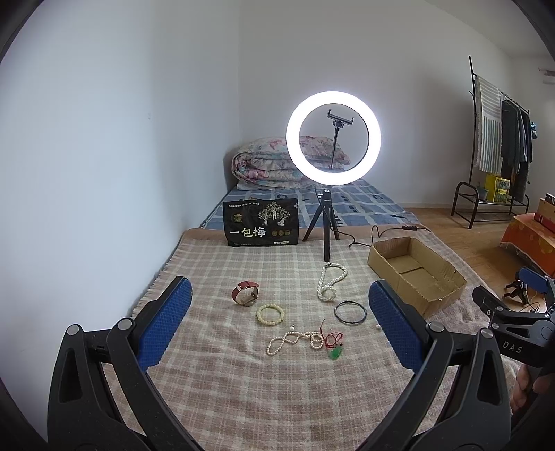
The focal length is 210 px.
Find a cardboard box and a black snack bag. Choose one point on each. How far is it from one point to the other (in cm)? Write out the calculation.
Cardboard box: at (426, 282), depth ≈ 44.8 cm
Black snack bag: at (255, 221), depth ≈ 66.0 cm
Gap in the image plane ≈ 49.0 cm
Depth gap = 66.0 − 44.8 = 21.2 cm
Distance = √(gap in the image plane² + depth gap²) = √(49.0² + 21.2²) = 53.4 cm
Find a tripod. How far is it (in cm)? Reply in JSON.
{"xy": [324, 207], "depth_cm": 61.0}
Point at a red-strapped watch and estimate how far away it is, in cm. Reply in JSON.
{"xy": [249, 296], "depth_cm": 45.9}
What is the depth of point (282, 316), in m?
0.406
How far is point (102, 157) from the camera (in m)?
0.320
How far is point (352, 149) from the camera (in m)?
1.703
